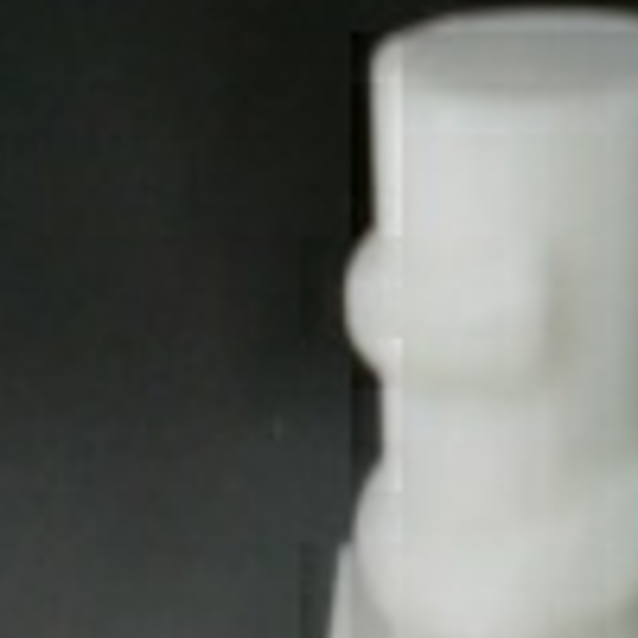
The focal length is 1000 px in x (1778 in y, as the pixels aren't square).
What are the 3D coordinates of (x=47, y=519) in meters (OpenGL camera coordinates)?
(-0.028, -0.012, -0.109)

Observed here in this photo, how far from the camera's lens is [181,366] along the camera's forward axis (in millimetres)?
104

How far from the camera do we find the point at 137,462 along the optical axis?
10.7cm

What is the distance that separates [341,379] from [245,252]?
1.2 centimetres

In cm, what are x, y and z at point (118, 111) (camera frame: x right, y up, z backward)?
(-1.8, 1.1, -9.9)

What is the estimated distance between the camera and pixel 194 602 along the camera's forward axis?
110 millimetres

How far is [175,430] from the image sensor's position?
10.5cm

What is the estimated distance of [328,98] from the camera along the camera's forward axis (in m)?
0.10

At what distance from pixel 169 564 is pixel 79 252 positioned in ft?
0.07

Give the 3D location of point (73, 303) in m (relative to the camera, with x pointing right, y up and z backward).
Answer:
(-0.024, 0.001, -0.103)

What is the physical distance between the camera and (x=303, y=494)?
0.347 ft

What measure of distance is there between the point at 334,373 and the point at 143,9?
26 mm

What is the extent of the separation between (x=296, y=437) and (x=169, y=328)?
0.01 meters

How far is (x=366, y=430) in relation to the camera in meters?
0.10

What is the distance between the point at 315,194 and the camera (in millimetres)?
99

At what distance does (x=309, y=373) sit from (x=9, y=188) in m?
0.03

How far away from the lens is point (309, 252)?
100mm
